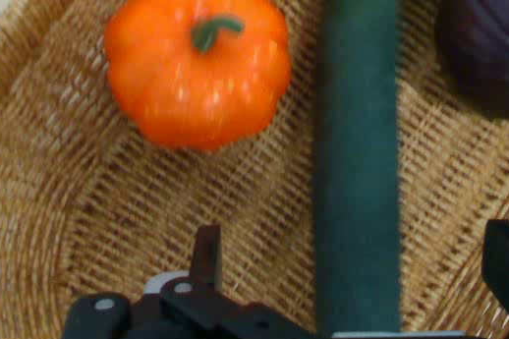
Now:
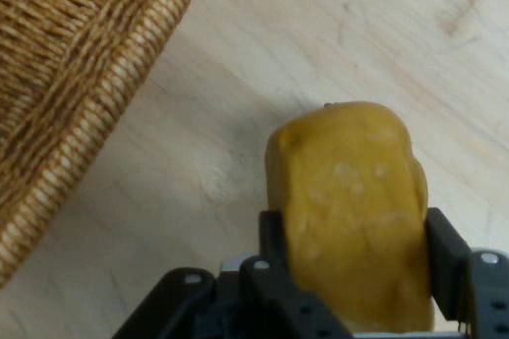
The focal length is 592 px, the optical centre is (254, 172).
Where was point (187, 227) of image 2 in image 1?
out of view
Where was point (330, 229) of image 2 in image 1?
out of view
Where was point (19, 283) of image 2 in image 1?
out of view
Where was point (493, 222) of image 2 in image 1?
out of view
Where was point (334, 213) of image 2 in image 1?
out of view
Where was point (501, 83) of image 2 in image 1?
out of view
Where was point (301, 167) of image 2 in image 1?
out of view
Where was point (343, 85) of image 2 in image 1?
out of view
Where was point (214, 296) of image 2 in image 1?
on the gripper
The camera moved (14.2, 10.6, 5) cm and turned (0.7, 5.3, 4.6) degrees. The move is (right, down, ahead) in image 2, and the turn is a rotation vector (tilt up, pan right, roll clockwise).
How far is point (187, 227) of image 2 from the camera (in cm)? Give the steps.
Match in image 1: out of view, so can't triangulate
Depth by eye ≈ 23.8 cm
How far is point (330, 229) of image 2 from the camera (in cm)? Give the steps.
Match in image 1: out of view, so can't triangulate
Depth by eye ≈ 17.4 cm
